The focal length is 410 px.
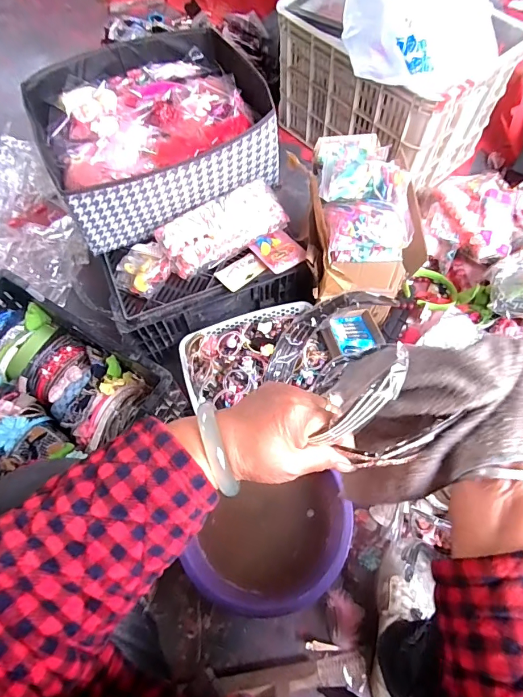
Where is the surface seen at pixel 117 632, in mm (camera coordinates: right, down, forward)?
(-123, 244, 349)

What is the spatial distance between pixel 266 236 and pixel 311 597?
0.633 metres

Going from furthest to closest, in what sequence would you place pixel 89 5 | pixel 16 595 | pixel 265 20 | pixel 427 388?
1. pixel 89 5
2. pixel 265 20
3. pixel 427 388
4. pixel 16 595

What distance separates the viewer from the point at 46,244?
1.005m

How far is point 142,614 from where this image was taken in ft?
1.288

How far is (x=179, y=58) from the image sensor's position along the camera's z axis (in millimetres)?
829

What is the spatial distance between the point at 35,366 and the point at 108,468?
1.832 feet

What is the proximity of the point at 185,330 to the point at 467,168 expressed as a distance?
0.956 m

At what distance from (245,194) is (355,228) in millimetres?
218

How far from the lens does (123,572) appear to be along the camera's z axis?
27.1cm

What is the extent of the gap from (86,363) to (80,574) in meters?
0.535

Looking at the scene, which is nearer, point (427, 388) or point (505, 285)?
point (427, 388)

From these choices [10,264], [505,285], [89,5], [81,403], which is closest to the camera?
[81,403]

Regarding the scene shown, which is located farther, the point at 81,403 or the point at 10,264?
the point at 10,264

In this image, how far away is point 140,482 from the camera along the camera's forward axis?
27.8 cm

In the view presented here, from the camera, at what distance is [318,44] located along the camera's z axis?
3.075ft

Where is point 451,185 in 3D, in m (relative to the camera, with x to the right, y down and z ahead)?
(0.485, -0.416, 1.034)

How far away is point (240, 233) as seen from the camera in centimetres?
74.4

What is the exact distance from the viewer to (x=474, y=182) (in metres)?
1.017

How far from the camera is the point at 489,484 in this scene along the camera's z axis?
0.278 m

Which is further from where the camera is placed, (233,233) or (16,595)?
(233,233)

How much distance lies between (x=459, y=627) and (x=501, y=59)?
3.619ft

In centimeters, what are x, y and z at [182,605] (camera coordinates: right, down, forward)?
(-13.9, 45.2, 71.4)
